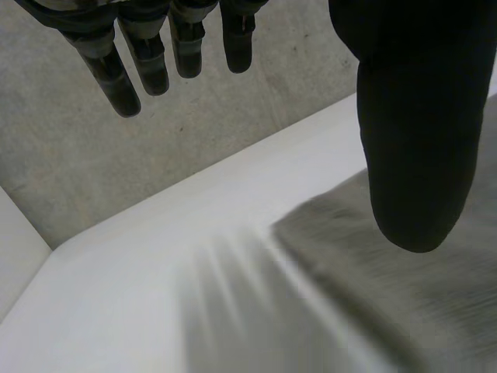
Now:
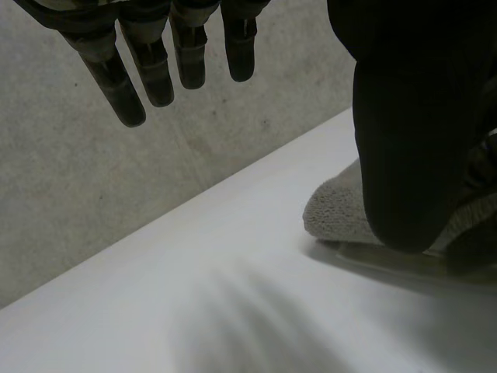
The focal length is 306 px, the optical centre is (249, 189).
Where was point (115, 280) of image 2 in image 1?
[202, 202]
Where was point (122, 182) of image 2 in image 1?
[201, 115]
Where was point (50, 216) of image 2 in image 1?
[136, 143]
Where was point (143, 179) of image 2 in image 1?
[221, 114]
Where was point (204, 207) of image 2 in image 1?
[283, 143]
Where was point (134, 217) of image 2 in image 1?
[211, 151]
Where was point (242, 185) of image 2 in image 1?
[322, 124]
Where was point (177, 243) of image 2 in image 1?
[261, 172]
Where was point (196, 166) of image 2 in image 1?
[272, 105]
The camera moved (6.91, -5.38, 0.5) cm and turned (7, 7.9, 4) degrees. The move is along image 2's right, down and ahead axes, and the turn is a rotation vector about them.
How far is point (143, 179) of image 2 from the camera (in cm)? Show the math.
Same point in image 1: (221, 114)
Lens distortion: small
Without the rotation = (221, 114) rotated by (-7, -7.9, -4) degrees = (175, 155)
Parallax in x = 175 - 143 = 32 px
Pixels from centre = 175 - 249 = -74 px
Depth = (focal length * move right - pixels from centre * move ahead) / parallax = (306 * 6.91 - (-74) * 0.5) / 32 = (2114.46 - (-37)) / 32 = 2151.46 / 32 = 67.2 cm
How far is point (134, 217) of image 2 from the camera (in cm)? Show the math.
Same point in image 1: (211, 151)
Lens distortion: small
Without the rotation = (211, 151) rotated by (-7, -7.9, -4) degrees = (166, 192)
Parallax in x = 166 - 134 = 32 px
Pixels from centre = 166 - 249 = -83 px
Depth = (focal length * move right - pixels from centre * move ahead) / parallax = (306 * 6.91 - (-83) * 0.5) / 32 = (2114.46 - (-41.5)) / 32 = 2155.96 / 32 = 67.4 cm
